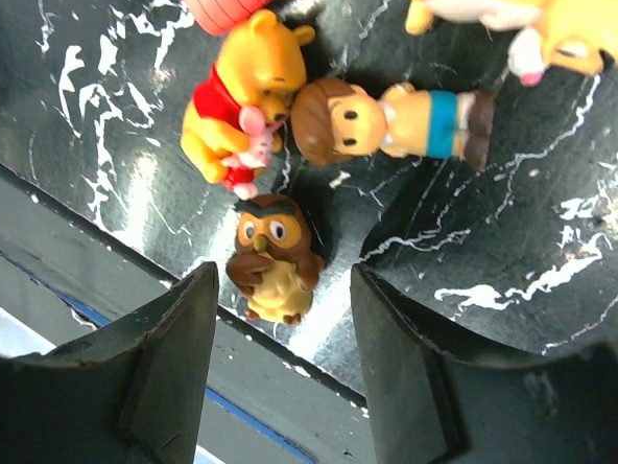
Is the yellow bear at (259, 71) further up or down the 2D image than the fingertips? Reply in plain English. The yellow bear at (259, 71) is further up in the 2D image.
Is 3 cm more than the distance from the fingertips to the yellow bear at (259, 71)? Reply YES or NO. NO
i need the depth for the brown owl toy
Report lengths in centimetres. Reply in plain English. Its depth is about 13.4 cm.
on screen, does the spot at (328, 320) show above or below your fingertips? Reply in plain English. The spot at (328, 320) appears below the fingertips in the photo.
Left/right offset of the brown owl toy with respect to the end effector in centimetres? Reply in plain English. Just about 0.2 cm left.
